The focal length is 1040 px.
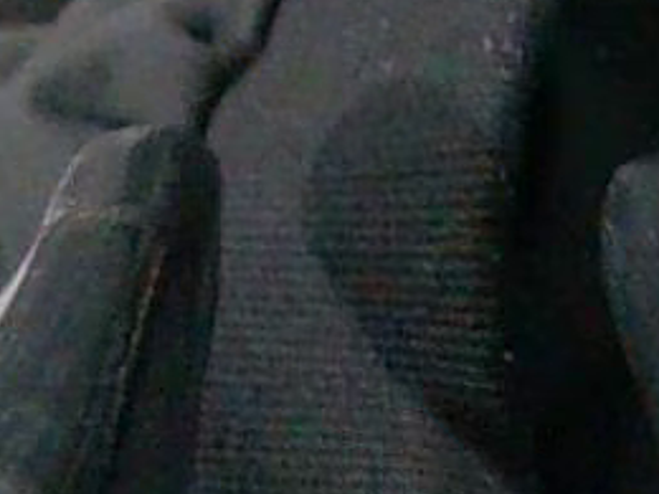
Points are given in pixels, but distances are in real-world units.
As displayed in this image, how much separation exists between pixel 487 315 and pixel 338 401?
1.8 cm

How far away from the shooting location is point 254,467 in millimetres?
107

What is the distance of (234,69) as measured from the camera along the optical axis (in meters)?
0.142

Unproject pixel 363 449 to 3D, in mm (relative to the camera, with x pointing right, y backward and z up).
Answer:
(3, -106, -20)

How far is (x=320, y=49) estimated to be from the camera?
5.33 inches

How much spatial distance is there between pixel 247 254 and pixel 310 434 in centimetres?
2.5

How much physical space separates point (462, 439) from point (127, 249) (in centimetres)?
4.5

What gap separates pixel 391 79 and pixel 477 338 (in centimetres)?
3.5

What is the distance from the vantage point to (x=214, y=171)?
99 millimetres

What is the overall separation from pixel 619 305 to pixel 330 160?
38mm

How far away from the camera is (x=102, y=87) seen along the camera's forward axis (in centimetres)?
14.3

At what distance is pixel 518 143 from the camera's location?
0.112 metres

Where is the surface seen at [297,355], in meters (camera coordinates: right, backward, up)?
(-0.003, -0.113, -0.011)

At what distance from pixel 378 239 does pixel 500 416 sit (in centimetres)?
2.3

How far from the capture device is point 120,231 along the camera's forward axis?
0.246 feet

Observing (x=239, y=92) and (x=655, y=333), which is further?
(x=239, y=92)

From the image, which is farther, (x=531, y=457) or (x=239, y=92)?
(x=239, y=92)

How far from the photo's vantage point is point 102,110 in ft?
0.463

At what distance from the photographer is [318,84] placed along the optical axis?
0.429 feet

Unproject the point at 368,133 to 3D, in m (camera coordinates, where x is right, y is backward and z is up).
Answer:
(0.005, -0.121, 0.014)
